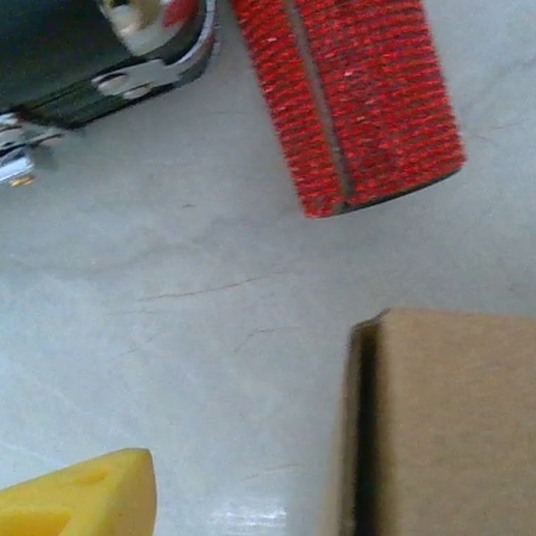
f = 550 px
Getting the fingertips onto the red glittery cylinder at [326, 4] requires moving 0.011 m to the right, 0.072 m up and 0.048 m forward.
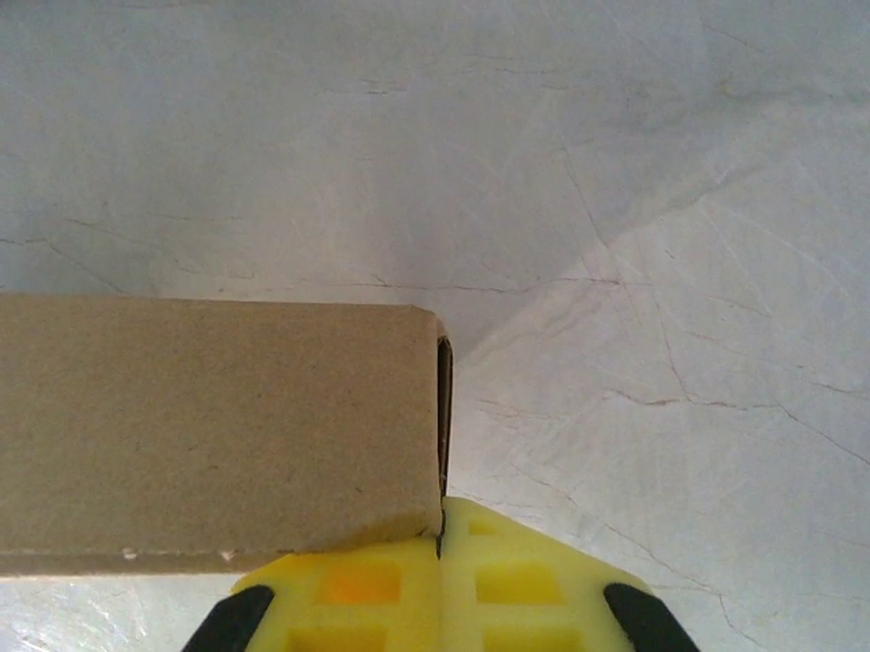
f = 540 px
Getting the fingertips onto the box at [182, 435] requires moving 0.041 m to the left, 0.019 m up and 0.001 m forward.
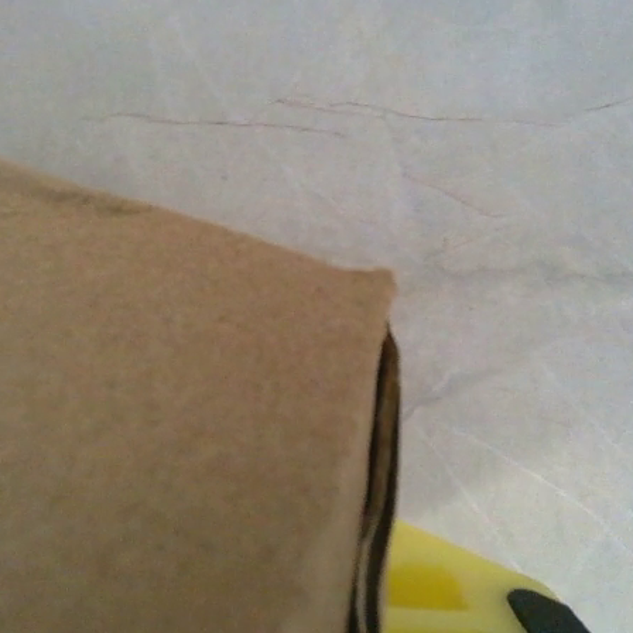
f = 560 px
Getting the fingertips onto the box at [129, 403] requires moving 0.036 m to the left, 0.011 m up and 0.022 m forward.
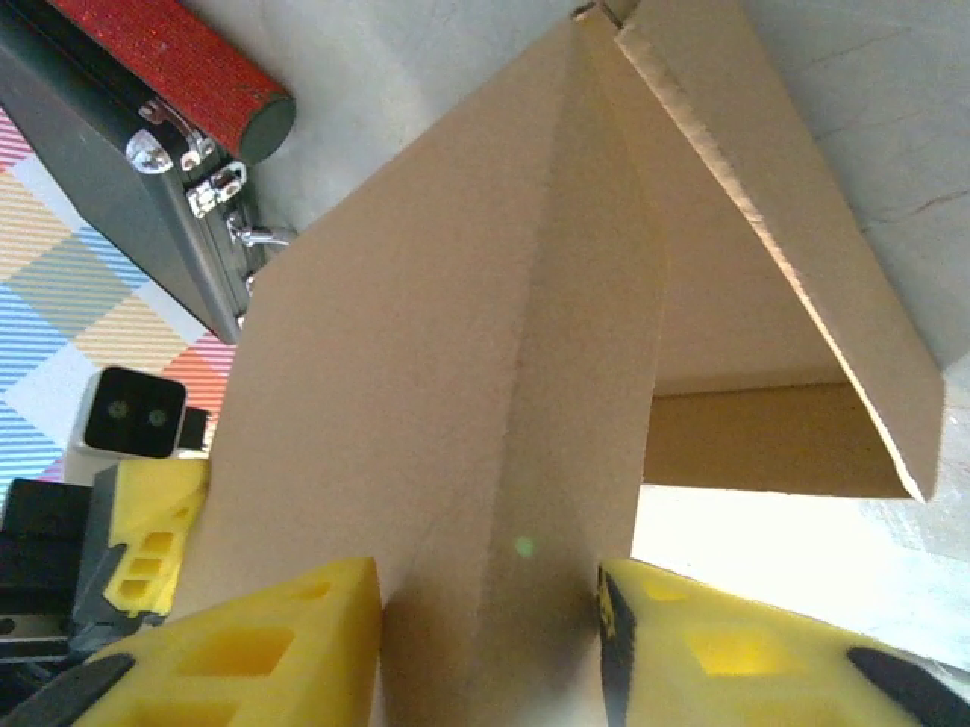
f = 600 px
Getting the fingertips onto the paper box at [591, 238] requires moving 0.019 m to the right, 0.046 m up and 0.039 m forward.
